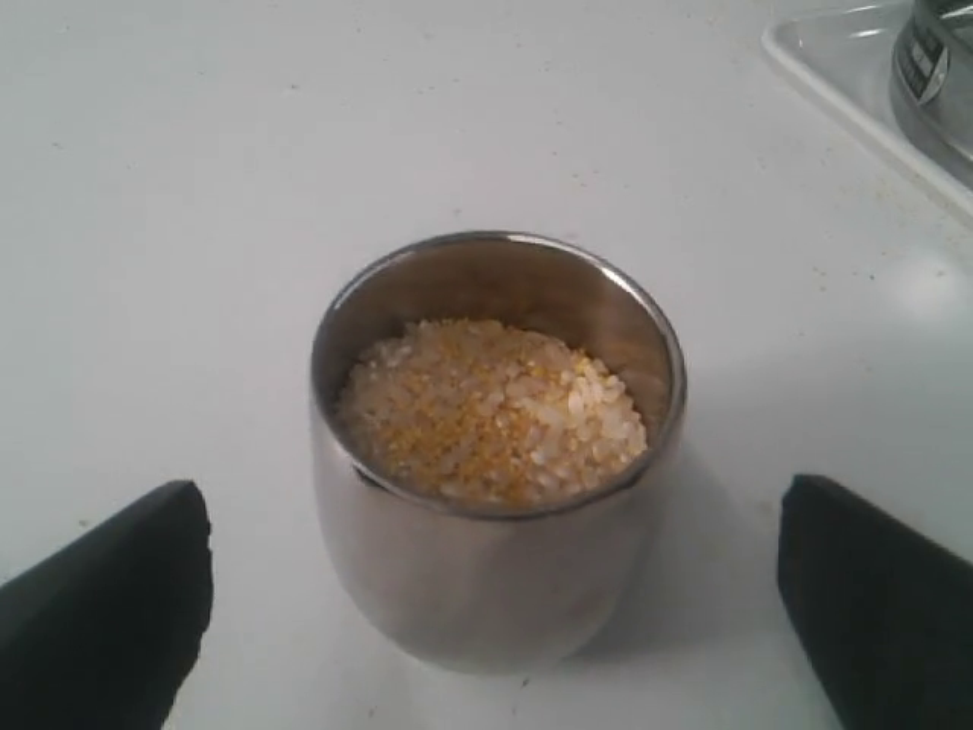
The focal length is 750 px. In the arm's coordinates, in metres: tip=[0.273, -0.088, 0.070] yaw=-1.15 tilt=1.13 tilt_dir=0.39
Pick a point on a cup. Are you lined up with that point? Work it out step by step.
Cup: pixel (484, 589)
Where the gripper would land if lowered straight down: (494, 530)
Error right in the image ≈ -0.001 m
Error up in the image ≈ -0.005 m
Image right, in the arm's axes = (cos(yaw), sin(yaw)) = (cos(-1.15), sin(-1.15)) = (0.408, -0.913)
Image up, in the arm's axes = (-sin(yaw), cos(yaw)) = (0.913, 0.408)
Move = error right * image right + error up * image up = -0.001 * (0.408, -0.913) + (-0.005) * (0.913, 0.408) = (-0.005, -0.001) m
Target = tip + move = (0.273, -0.088) + (-0.005, -0.001) = (0.268, -0.089) m
Length of the move = sqrt((-0.005)^2 + (-0.001)^2) = 0.005 m
Lined up (within 0.02 m)? 0.005 < 0.02, so yes
